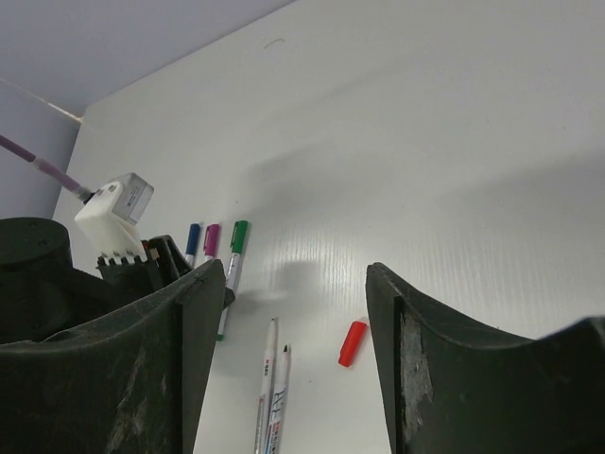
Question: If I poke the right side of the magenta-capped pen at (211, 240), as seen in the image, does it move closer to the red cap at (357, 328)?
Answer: no

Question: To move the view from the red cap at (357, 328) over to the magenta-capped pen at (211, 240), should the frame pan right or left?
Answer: left

